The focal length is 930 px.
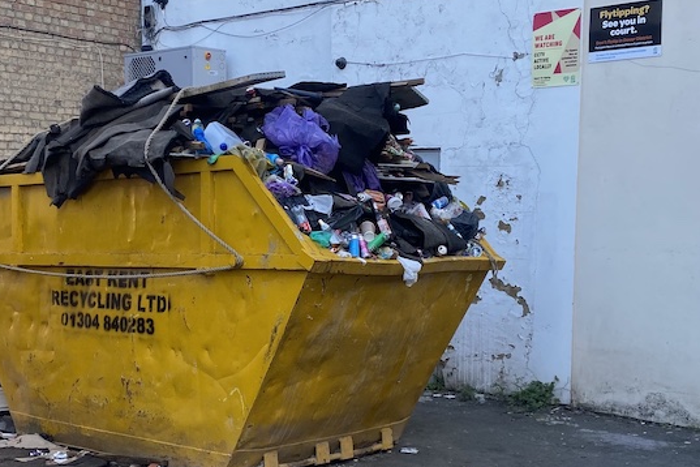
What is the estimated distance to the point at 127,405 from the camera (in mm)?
5612

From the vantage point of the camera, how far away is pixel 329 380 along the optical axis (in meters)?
5.31

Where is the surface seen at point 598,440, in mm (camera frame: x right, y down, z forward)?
(1761, 1464, 6778)

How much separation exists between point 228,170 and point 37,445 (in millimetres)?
2535

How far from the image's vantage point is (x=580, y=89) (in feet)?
24.7

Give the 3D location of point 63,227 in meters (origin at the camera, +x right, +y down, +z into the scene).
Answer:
(-1.82, -0.04, 5.80)

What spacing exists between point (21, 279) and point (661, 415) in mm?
4770

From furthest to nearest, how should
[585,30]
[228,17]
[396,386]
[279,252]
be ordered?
1. [228,17]
2. [585,30]
3. [396,386]
4. [279,252]

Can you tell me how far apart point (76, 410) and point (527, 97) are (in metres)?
4.36

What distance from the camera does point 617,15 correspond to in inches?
289

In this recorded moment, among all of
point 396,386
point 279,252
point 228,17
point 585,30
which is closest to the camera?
point 279,252

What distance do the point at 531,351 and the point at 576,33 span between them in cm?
260

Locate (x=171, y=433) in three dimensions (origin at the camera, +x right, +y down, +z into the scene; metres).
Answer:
(-1.04, 1.17, 5.41)

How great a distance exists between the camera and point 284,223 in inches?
187

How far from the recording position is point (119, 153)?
508cm

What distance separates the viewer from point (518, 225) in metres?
7.86

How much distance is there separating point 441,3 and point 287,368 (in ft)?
14.5

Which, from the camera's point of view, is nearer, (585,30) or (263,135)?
(263,135)

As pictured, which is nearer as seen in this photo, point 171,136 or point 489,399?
point 171,136

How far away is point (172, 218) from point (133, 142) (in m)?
0.48

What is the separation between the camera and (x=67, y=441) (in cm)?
605

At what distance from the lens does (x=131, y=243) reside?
547 centimetres

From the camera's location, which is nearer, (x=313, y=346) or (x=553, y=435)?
(x=313, y=346)
